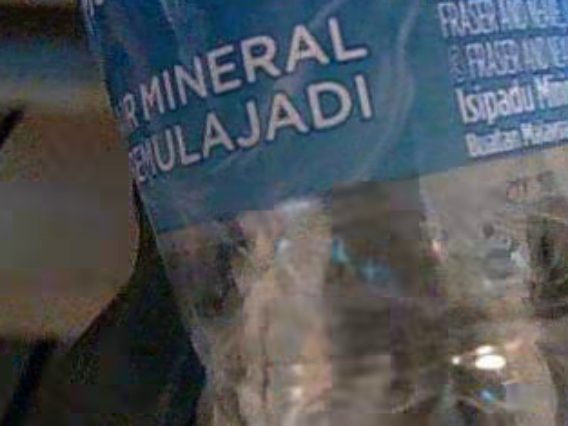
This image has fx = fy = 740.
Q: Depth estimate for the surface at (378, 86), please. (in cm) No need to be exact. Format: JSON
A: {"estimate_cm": 6}
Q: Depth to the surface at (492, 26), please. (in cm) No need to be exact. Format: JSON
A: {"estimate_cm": 6}
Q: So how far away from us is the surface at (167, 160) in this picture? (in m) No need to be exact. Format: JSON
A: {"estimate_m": 0.06}
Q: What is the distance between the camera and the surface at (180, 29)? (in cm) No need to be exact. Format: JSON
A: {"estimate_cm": 6}
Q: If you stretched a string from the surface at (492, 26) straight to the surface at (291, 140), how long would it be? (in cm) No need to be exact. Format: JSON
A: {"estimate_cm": 2}
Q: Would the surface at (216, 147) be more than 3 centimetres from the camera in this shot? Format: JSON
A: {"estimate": true}
